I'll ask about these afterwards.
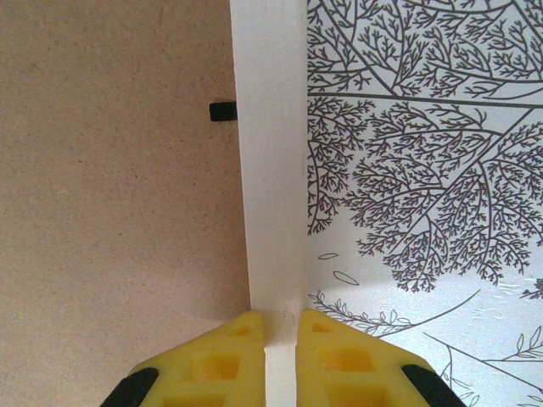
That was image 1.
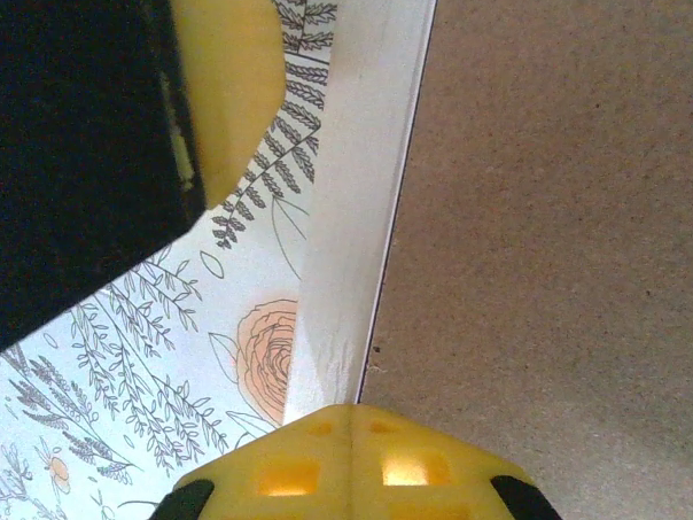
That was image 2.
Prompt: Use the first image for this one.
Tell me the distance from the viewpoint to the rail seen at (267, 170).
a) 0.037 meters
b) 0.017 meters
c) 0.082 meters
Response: c

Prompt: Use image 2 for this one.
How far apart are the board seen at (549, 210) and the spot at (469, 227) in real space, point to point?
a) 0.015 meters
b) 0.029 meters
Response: a

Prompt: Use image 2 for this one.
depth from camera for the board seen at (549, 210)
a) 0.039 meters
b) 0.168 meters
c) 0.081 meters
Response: c

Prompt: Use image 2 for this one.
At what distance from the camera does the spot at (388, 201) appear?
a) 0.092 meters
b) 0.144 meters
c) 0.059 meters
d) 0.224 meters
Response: a

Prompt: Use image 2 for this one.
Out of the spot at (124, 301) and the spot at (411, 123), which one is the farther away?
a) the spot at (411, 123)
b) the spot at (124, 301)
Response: b

